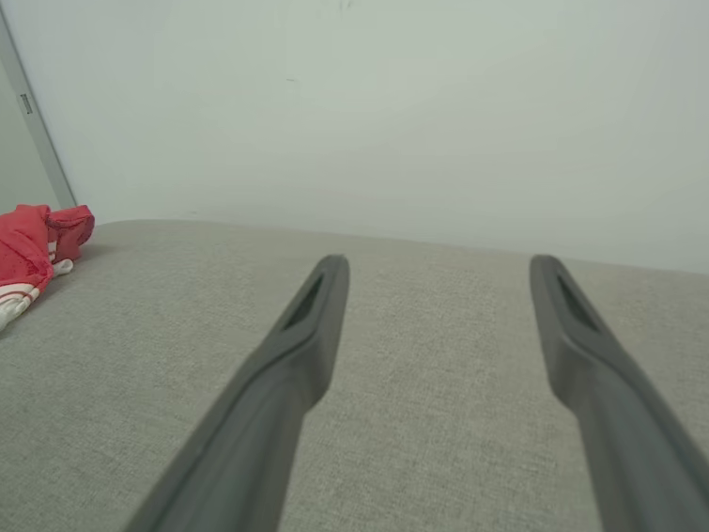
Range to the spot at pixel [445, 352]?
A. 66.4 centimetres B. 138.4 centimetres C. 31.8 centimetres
C
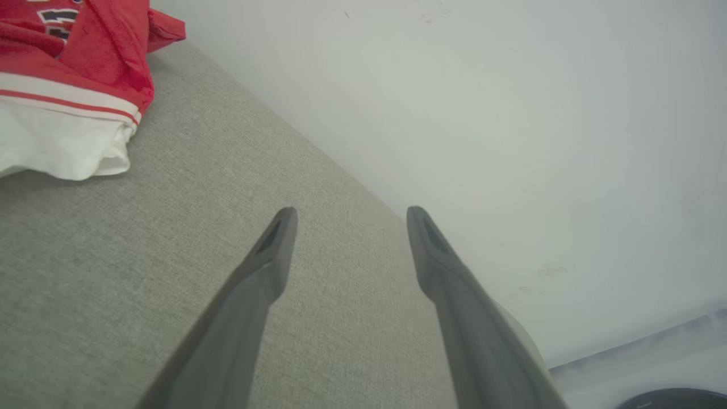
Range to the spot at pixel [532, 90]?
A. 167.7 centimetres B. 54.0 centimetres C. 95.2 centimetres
B
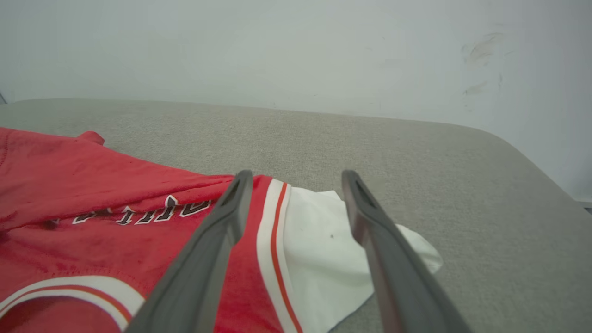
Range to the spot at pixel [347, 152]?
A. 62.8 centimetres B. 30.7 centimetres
B
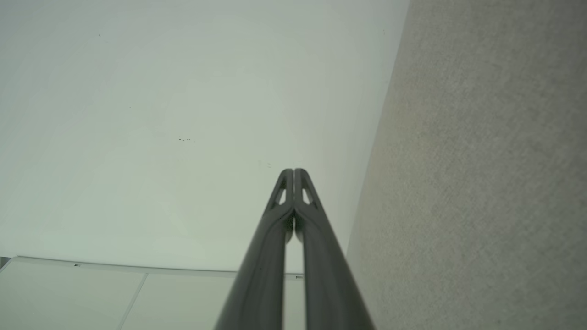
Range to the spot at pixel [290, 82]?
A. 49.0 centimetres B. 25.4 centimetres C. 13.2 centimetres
A
